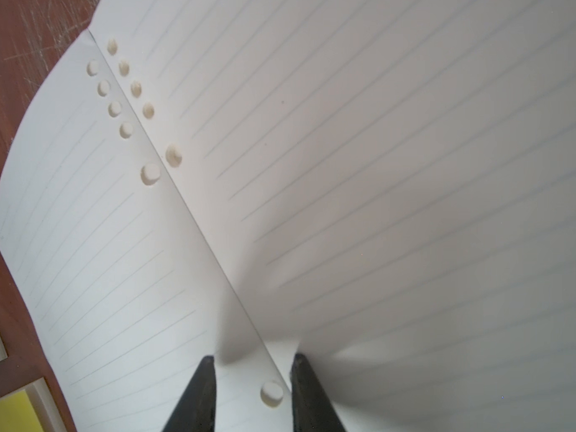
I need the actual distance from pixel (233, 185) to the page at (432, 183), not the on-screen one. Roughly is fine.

Approximately 6 cm.

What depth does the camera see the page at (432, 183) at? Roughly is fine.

Approximately 8 cm.

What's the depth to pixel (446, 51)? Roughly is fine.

Approximately 7 cm.

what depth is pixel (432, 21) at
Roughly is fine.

Approximately 7 cm.

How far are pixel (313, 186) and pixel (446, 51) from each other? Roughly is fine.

Approximately 4 cm.

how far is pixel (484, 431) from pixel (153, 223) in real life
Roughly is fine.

Approximately 12 cm.

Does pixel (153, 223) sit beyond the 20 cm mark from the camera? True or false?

False.

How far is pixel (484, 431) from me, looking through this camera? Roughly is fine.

Approximately 8 cm.

